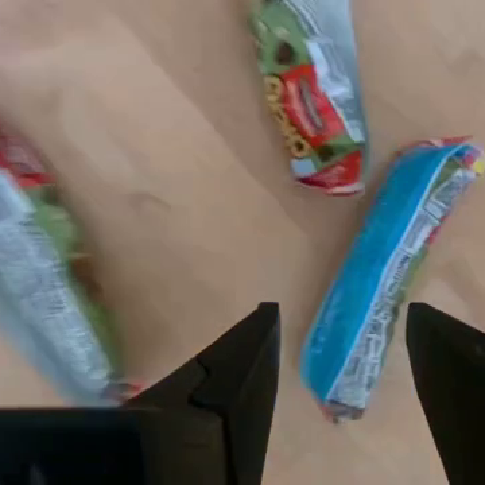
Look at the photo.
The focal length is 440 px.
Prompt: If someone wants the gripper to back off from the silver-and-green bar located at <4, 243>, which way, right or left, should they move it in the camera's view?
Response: right

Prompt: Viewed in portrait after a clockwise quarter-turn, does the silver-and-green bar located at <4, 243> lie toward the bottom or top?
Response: top

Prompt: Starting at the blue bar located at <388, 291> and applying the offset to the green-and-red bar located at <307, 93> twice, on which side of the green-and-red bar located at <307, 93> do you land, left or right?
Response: left

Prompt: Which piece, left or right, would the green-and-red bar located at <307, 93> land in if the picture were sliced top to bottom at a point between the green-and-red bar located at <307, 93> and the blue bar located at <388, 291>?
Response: left

